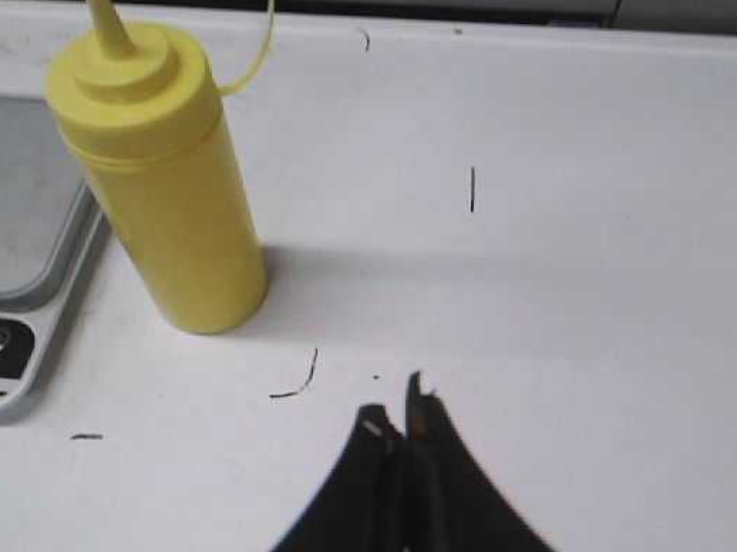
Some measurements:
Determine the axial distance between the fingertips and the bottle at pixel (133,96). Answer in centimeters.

The bottle at pixel (133,96): 16.3 centimeters.

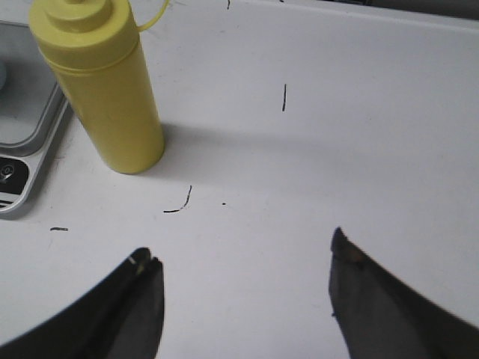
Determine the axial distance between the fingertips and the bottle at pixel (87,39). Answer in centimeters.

The bottle at pixel (87,39): 13.3 centimeters.

